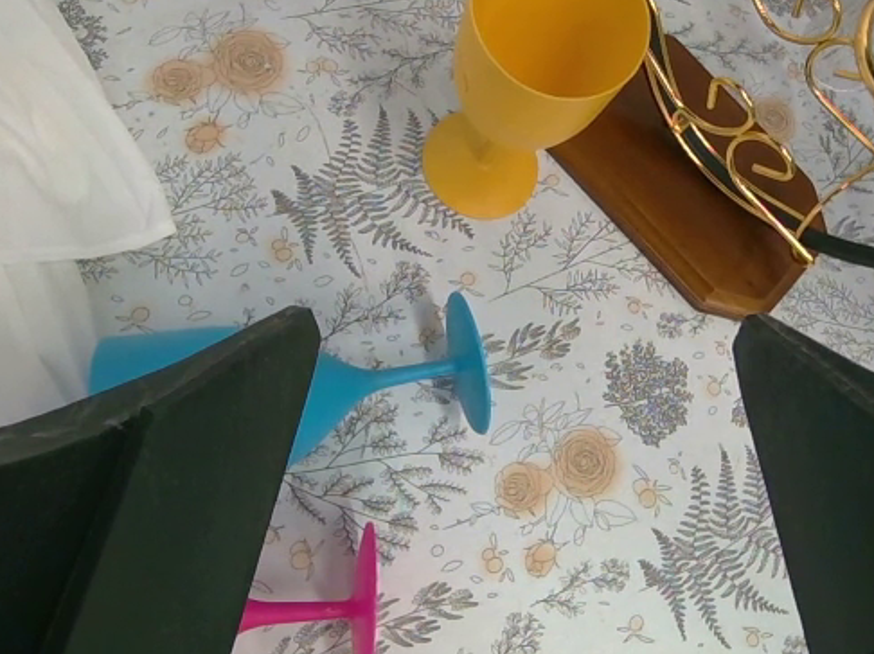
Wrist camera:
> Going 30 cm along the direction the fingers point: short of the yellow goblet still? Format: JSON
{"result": false}
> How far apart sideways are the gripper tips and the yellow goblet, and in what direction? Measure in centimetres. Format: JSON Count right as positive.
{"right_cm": 1.5}
